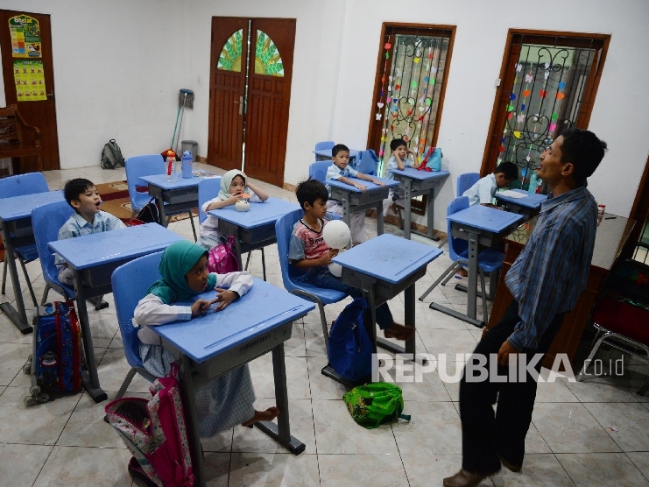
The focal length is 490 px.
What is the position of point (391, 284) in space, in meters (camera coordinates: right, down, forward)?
(0.33, 0.20, 2.42)

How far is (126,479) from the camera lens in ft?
6.56

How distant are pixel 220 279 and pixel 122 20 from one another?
6129 mm

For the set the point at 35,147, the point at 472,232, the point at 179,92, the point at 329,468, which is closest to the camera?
the point at 329,468

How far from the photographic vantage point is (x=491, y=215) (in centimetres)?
357

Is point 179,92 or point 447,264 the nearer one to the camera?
point 447,264

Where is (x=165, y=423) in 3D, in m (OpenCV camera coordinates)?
(-0.56, 0.63, 1.73)

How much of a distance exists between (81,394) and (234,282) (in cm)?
112

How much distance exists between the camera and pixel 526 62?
179 inches

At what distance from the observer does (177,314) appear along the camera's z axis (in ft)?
5.81

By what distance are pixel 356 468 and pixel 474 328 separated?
65.8 inches

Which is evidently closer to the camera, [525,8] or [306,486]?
[306,486]

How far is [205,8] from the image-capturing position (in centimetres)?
711

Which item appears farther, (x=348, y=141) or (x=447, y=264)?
(x=348, y=141)

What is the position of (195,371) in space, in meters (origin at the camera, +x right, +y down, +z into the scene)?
(-0.46, 0.46, 1.77)

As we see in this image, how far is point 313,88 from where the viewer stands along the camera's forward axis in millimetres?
6054

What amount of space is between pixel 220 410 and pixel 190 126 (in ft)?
21.6

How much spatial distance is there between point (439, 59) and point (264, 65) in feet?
8.31

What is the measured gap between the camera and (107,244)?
245 centimetres

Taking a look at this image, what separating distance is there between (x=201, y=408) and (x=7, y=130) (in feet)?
17.6

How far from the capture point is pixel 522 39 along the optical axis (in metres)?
4.51

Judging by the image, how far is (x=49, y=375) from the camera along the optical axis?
2.37m

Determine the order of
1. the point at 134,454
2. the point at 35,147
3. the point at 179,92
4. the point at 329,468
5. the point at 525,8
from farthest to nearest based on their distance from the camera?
the point at 179,92 → the point at 35,147 → the point at 525,8 → the point at 329,468 → the point at 134,454
